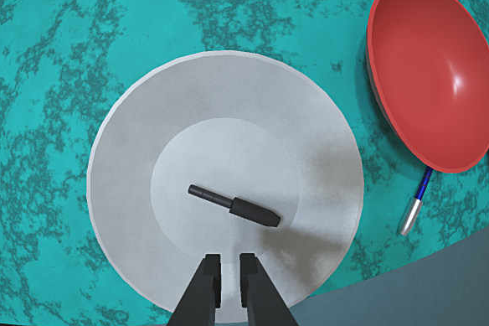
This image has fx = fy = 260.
Is the plate @ (229, 153) at a distance of less than 1.6in from the tips of the gripper fingers? (Y/N)
N
Per the end effector's camera, does it need to go up or down to point at the plug @ (239, 207)?
up
Tool tip moves 5in along its heading. Still short of the bowl @ (433, 77) afterwards? (Y/N)
N
Quick check: fingertips to the plug @ (239, 207), along the approach axis, how far, in inches? Just the number.
2.2
how much further forward from the gripper tips to pixel (104, 256)
(in inches) Just the number.
2.7
How much up-down offset separates the bowl @ (433, 77) from the TCP's approach line in the tool frame, in inches?
up by 4.6
